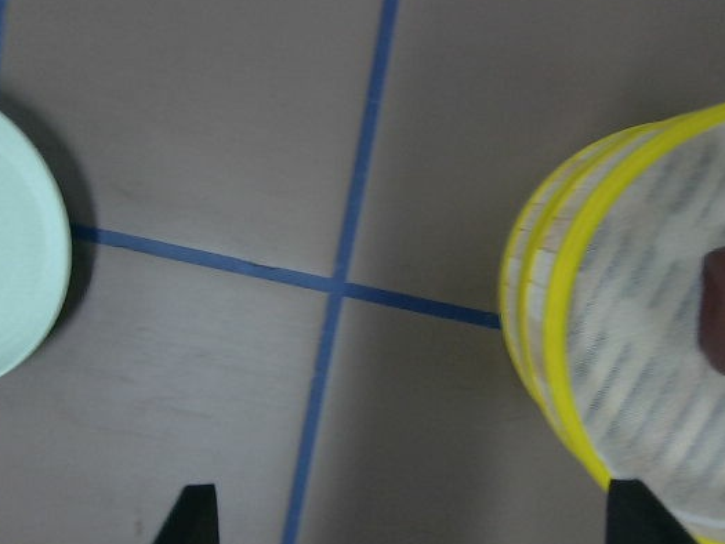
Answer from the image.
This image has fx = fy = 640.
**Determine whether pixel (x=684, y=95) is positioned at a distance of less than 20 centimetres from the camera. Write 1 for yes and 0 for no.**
0

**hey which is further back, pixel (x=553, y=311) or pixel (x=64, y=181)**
pixel (x=64, y=181)

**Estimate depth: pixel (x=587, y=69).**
about 40.3 centimetres

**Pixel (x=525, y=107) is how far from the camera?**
about 40.8 centimetres

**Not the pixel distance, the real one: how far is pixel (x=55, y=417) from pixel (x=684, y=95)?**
about 46.9 centimetres

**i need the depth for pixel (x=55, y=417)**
about 44.4 centimetres

